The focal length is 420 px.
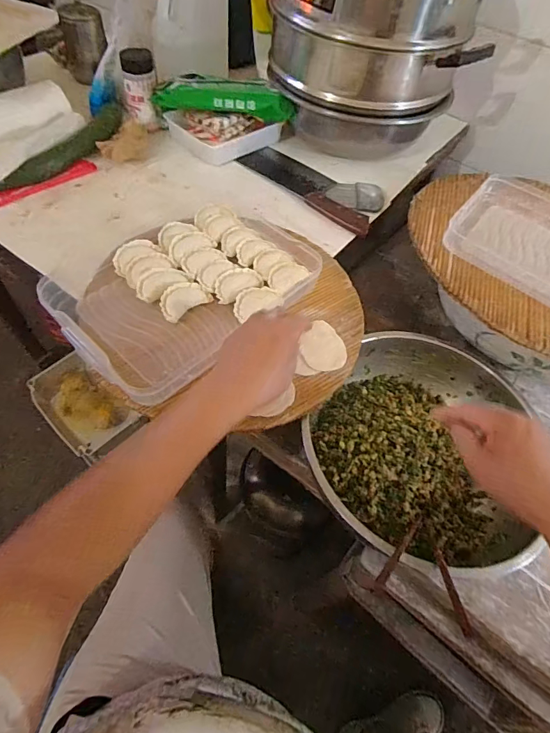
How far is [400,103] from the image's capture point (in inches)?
28.79

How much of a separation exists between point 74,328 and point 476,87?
3.087ft

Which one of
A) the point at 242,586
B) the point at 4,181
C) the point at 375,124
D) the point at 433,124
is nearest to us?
the point at 4,181

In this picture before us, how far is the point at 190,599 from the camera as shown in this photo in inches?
24.44

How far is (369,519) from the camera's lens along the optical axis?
49.4cm

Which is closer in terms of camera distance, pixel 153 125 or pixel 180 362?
pixel 180 362

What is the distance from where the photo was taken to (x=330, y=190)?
722 millimetres

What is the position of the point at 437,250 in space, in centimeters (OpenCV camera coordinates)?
(23.7, -17.0, 60.7)

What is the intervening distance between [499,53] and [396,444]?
829 millimetres

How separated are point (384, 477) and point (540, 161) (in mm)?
820

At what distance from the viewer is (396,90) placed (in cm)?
71.5

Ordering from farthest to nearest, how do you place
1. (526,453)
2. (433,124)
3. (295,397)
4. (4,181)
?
(433,124)
(4,181)
(295,397)
(526,453)

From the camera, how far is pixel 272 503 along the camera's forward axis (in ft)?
3.463

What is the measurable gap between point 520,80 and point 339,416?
80.9 centimetres

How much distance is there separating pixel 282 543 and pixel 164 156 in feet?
2.987

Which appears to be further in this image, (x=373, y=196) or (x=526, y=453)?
(x=373, y=196)

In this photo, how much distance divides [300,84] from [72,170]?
42.0 cm

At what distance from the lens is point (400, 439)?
53.8 centimetres

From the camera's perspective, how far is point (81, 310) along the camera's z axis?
0.514 meters

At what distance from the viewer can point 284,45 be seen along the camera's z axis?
0.702 metres

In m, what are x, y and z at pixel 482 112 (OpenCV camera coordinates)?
(0.450, -0.551, 0.901)

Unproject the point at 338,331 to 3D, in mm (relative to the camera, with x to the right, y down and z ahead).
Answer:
(82, -46, 537)

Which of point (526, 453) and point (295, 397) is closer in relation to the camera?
point (526, 453)
